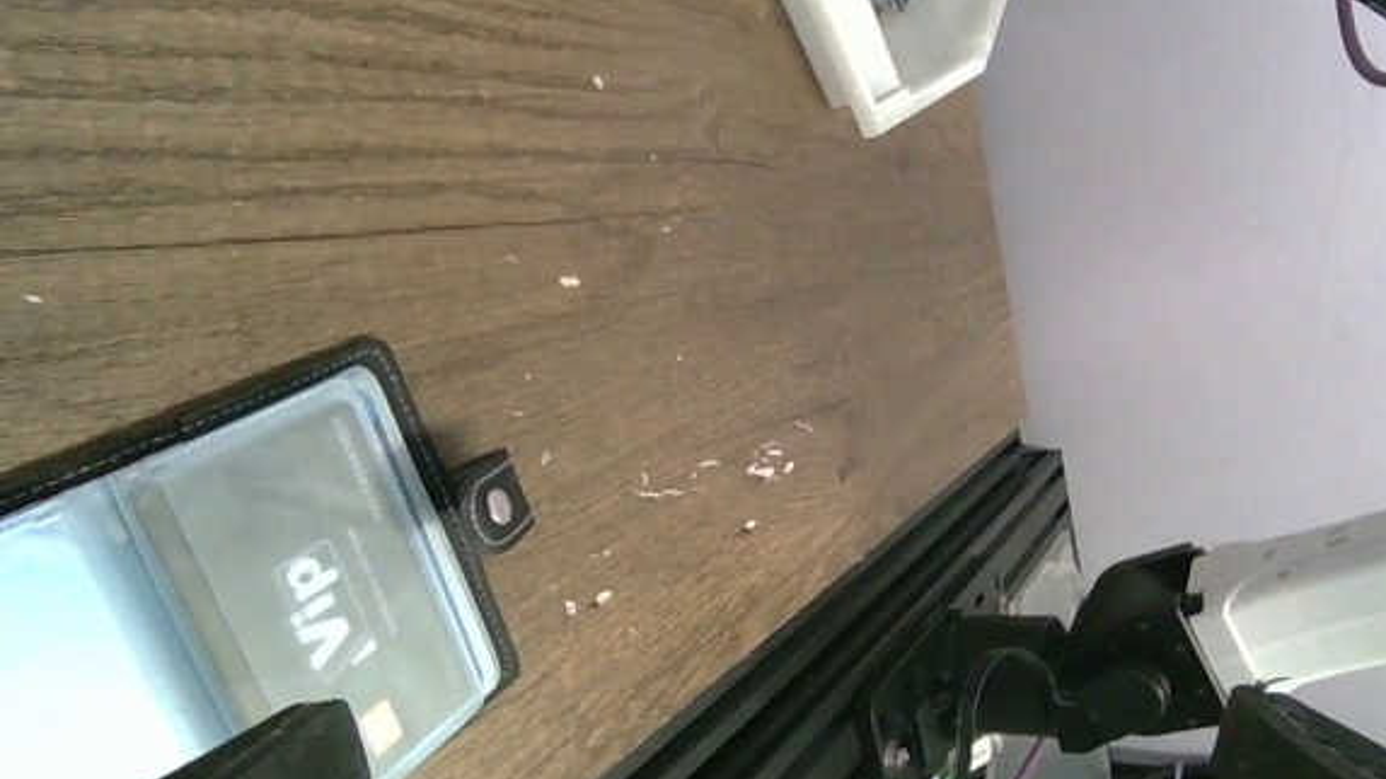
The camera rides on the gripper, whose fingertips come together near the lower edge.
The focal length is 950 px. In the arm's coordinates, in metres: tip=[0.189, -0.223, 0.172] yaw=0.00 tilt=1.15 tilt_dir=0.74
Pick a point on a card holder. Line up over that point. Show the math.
Card holder: pixel (267, 550)
Where the gripper would land: (83, 700)
Error right in the picture ≈ 0.032 m
Error up in the picture ≈ 0.030 m
Picture right, in the arm's axes = (cos(yaw), sin(yaw)) = (cos(0.00), sin(0.00)) = (1.000, 0.000)
Picture up, in the arm's axes = (-sin(yaw), cos(yaw)) = (0.000, 1.000)
Move = error right · picture right + error up · picture up = 0.032 · (1.000, 0.000) + 0.030 · (0.000, 1.000) = (0.032, 0.030) m
Goal = tip + move = (0.189, -0.223) + (0.032, 0.030) = (0.221, -0.193) m
Length of the move = √(0.032² + 0.030²) = 0.044 m
Already lined up (within 0.02 m)? 0.044 ≥ 0.02, so no
